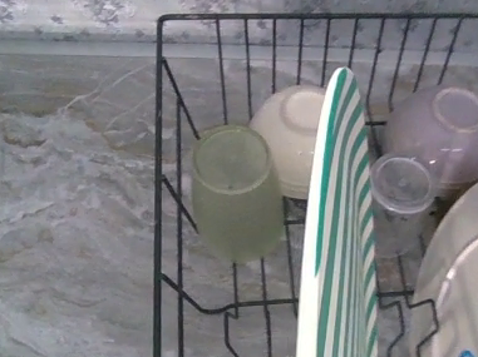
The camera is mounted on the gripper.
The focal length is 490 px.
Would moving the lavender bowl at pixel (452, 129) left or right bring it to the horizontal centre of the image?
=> left
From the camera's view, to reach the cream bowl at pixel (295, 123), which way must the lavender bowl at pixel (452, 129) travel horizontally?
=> left
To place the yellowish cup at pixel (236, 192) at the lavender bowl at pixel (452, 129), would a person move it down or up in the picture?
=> up
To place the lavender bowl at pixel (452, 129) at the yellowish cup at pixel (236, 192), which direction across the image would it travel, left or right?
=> left
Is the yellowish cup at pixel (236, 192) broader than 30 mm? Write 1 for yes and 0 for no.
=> 1
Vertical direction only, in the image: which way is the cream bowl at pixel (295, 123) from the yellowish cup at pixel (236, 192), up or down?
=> up
